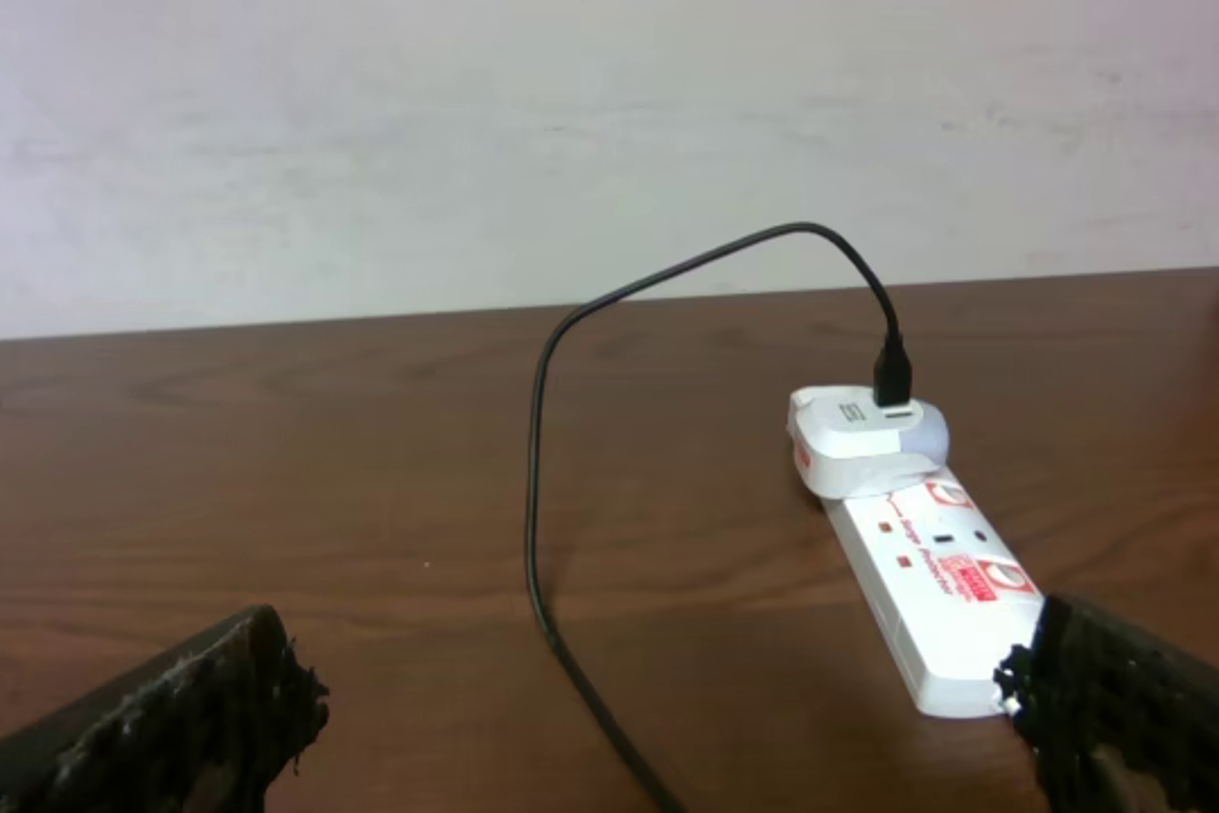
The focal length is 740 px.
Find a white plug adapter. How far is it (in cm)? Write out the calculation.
Location: (870, 450)
Opposite edges: (793, 442), (946, 442)
Apparent size = 946 - 793 = 153 px
Actual size ≈ 7.3 cm
Depth = focal length × actual size / apparent size = 740 × 7.3 / 153 = 35.3 cm
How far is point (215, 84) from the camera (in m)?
0.52
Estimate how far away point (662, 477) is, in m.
0.41
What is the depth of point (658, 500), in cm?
39.1
